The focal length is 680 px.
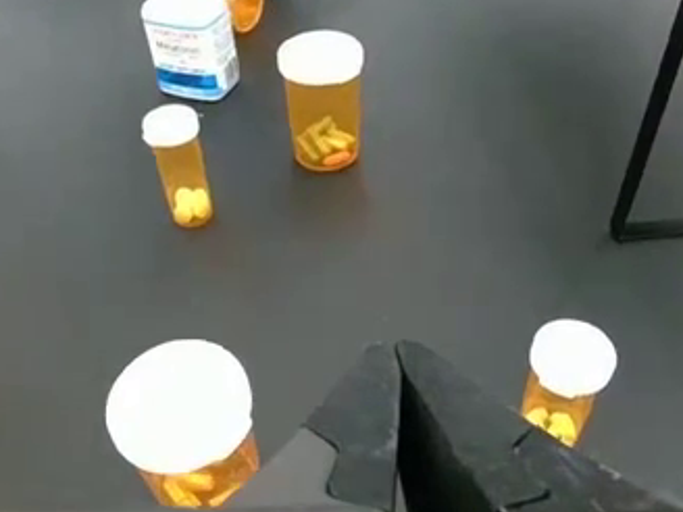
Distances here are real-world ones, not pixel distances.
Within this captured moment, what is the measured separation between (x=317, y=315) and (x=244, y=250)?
0.06 meters

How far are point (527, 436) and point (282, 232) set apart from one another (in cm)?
29.6

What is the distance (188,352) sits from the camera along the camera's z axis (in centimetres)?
22.8

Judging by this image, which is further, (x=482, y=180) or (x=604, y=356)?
(x=482, y=180)

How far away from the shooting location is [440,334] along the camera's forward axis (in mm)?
312

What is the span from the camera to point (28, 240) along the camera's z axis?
0.36 m

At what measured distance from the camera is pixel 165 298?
1.086ft

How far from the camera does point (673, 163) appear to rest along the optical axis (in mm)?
389

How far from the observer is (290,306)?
12.80 inches

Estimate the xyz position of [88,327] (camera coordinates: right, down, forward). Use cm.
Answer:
(-12.2, 3.4, 32.0)

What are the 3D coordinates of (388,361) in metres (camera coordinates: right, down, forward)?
(0.007, 0.015, 0.095)

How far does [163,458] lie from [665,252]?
0.27 m

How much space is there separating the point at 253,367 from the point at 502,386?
0.360ft

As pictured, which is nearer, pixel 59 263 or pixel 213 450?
pixel 213 450

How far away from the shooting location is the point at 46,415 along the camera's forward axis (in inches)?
11.30

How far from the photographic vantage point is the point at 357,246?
13.85 inches

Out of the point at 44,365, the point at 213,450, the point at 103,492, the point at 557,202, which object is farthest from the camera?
the point at 557,202

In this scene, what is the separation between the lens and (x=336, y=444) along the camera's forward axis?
69 mm

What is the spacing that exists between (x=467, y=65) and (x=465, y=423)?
43.0 cm

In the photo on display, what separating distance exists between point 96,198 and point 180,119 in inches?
3.50

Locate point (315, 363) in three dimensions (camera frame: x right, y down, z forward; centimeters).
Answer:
(-1.2, 4.8, 30.3)

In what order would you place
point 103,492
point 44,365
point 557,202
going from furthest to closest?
point 557,202 → point 44,365 → point 103,492

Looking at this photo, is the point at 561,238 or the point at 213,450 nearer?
the point at 213,450
